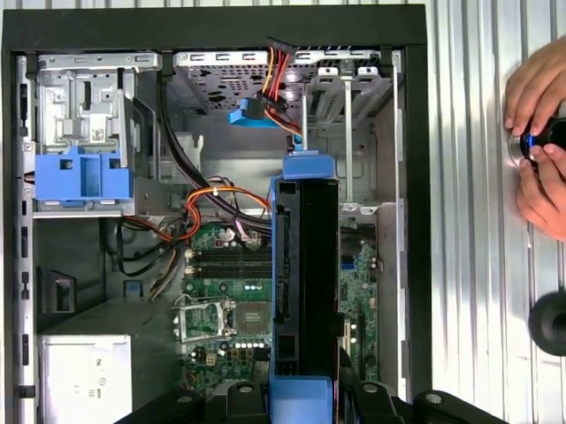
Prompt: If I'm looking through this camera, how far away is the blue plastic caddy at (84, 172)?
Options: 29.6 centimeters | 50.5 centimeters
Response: 29.6 centimeters

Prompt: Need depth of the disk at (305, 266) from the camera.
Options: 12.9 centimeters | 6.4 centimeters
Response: 12.9 centimeters

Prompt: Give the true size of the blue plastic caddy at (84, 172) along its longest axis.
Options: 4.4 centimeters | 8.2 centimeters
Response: 8.2 centimeters

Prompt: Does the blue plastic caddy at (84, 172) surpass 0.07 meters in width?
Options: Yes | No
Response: No

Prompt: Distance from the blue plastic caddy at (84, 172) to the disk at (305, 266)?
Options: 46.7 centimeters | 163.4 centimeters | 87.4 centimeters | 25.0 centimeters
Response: 25.0 centimeters

